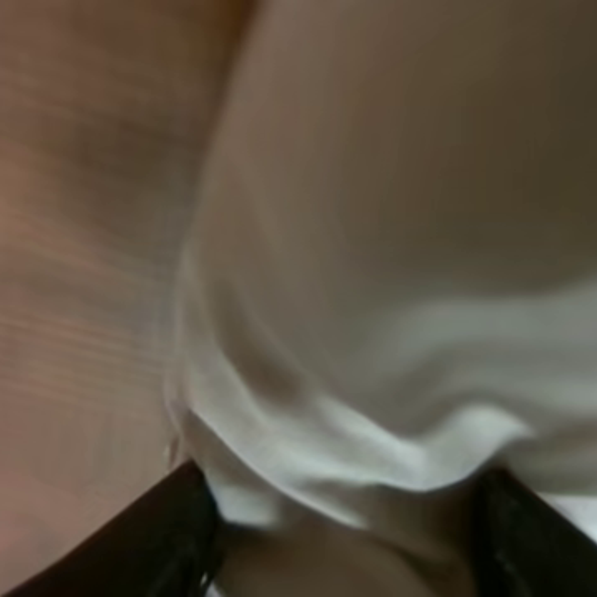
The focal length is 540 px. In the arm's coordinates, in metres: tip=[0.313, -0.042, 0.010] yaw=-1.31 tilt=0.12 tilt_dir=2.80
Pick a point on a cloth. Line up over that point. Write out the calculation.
Cloth: pixel (529, 274)
Where the gripper would land: (343, 490)
Offset right in the picture ≈ 0.030 m
Offset up in the picture ≈ 0.034 m
Picture right, in the arm's axes = (cos(yaw), sin(yaw)) = (cos(-1.31), sin(-1.31)) = (0.258, -0.966)
Picture up, in the arm's axes = (-sin(yaw), cos(yaw)) = (0.966, 0.258)
Move = offset right * picture right + offset up * picture up = 0.030 * (0.258, -0.966) + 0.034 * (0.966, 0.258) = (0.041, -0.020) m
New position = tip + move = (0.313, -0.042) + (0.041, -0.020) = (0.354, -0.062) m
Distance to move = sqrt(0.041^2 + (-0.020)^2) = 0.046 m
Already lined up (within 0.02 m)? 0.046 >= 0.02, so no
